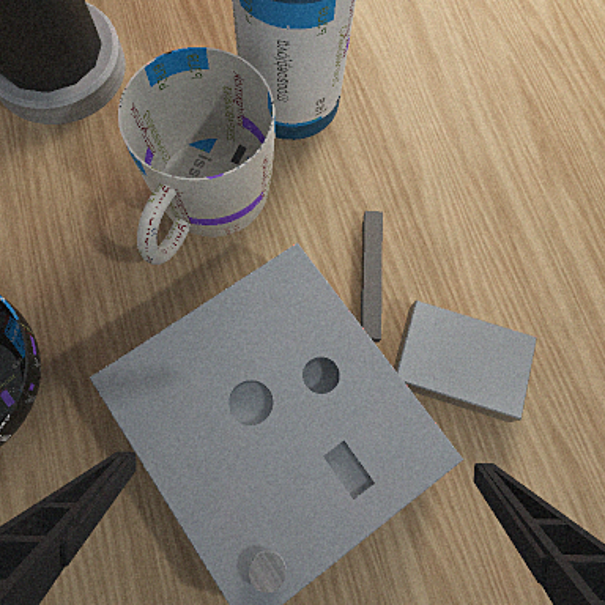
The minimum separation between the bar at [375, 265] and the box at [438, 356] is 12 mm.
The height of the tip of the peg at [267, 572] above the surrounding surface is 8 mm.
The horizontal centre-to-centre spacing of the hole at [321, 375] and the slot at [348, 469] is 46 mm.
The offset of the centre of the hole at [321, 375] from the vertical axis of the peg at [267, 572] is 91 mm.
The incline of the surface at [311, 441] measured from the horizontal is 0 degrees.
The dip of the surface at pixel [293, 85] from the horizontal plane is 90 degrees.
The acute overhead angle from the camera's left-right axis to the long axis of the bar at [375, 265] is 87 degrees.
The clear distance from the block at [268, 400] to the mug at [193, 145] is 39 mm.
